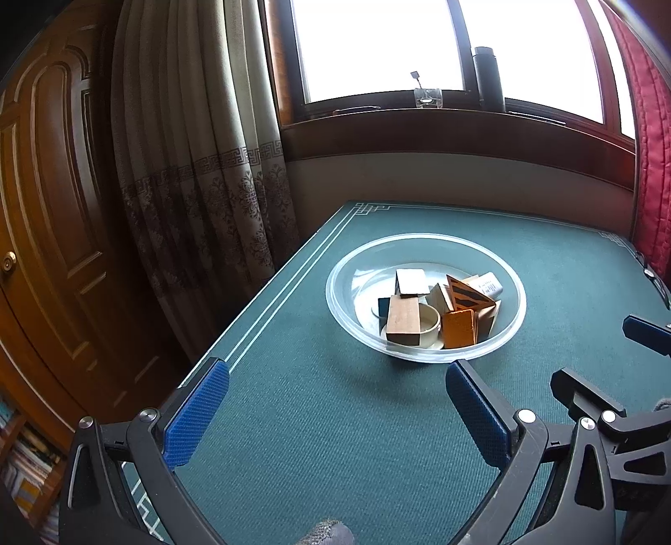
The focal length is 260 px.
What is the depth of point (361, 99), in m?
0.585
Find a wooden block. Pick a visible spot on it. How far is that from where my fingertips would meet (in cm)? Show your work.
Where the fingertips would meet: pixel (335, 350), depth: about 13.1 cm
Wooden block: pixel (404, 309), depth: about 22.0 cm
Forward = object depth - fingertip depth = 22.0 - 13.1 = 8.9 cm
Right of the fingertips: about 6.0 cm
Down from the fingertips: about -1.2 cm
Total distance = sqrt(forward^2 + right^2 + down^2) = sqrt(8.9^2 + 6.0^2 + (-1.2)^2) = 10.8 cm
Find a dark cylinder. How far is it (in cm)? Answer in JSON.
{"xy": [492, 101], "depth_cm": 41.2}
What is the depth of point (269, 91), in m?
0.552
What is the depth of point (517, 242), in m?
0.364
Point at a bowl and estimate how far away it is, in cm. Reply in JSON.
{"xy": [364, 275], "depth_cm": 33.4}
